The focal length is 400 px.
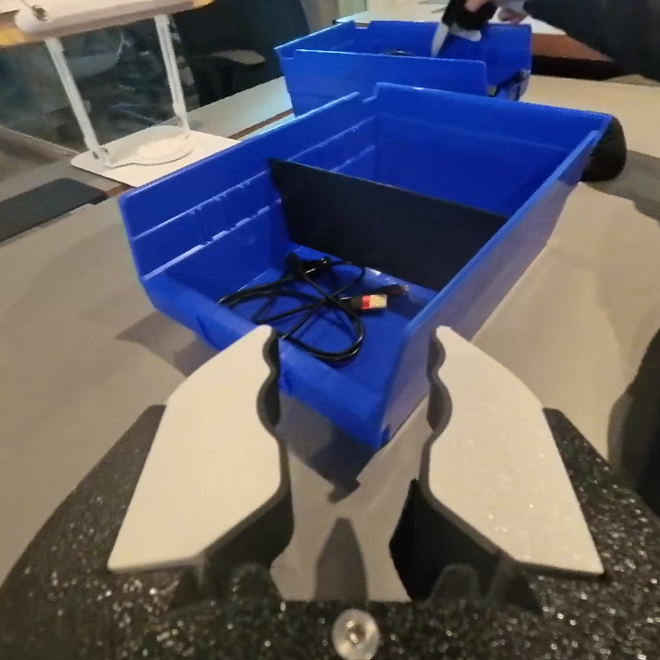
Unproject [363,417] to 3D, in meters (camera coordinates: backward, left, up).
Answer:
(-0.185, -0.017, -0.043)

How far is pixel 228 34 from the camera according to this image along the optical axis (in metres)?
1.261

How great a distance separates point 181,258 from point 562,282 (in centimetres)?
30.0

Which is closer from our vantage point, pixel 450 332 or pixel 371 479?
pixel 450 332

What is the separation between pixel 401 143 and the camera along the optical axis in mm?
403

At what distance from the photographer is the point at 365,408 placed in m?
0.187

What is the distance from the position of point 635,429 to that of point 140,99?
362.6 centimetres

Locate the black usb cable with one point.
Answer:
[313, 309]

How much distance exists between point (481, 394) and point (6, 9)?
1.794 ft

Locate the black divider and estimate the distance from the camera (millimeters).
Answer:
[385,219], 293 millimeters

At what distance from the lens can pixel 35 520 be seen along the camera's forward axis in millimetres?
218

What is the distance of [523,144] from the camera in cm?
33.3

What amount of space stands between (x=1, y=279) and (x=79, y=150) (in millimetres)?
2880

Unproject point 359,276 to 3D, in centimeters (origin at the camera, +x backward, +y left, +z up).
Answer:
(-33.6, -2.7, 4.2)

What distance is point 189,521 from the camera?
66 mm

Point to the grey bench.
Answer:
(4,345)

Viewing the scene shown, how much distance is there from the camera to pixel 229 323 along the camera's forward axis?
0.783ft

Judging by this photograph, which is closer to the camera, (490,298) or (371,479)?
(371,479)

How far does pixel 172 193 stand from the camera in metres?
0.282
